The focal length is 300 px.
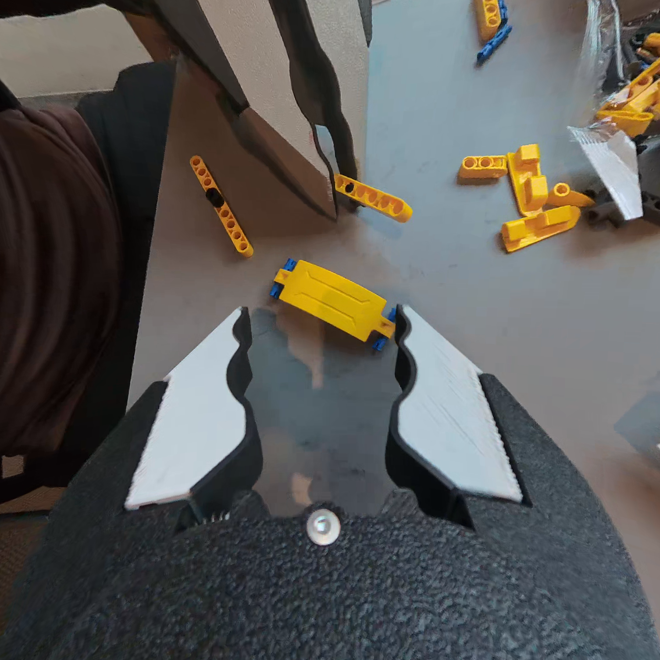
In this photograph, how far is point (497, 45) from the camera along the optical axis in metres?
0.176

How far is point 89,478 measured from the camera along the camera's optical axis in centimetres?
6.1

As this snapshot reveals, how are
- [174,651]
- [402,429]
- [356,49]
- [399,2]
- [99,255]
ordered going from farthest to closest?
[99,255] > [399,2] > [356,49] > [402,429] > [174,651]

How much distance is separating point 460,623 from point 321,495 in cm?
12.0

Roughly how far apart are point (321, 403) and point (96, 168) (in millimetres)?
343

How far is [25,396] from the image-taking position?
234 millimetres

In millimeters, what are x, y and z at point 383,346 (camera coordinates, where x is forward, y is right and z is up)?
(158, 28, -10)

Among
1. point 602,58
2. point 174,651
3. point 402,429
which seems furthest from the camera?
point 602,58

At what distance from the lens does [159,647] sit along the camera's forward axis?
3.7 centimetres

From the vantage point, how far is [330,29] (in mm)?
125

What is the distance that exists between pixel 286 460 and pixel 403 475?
98 millimetres

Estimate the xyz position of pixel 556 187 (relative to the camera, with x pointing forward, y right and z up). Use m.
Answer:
(0.153, 0.114, 0.071)

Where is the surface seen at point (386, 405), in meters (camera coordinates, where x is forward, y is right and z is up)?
(0.153, 0.029, -0.040)

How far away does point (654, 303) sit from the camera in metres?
0.146

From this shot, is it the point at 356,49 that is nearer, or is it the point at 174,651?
the point at 174,651

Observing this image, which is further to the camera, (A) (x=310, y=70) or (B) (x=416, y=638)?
(A) (x=310, y=70)

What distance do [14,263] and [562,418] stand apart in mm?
355

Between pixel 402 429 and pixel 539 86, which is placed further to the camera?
pixel 539 86

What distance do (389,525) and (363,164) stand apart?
0.158m

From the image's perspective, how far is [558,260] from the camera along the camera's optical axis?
0.509 feet

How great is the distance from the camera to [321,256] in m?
0.171

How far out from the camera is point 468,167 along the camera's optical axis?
16.0cm

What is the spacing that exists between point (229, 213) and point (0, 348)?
0.193 meters
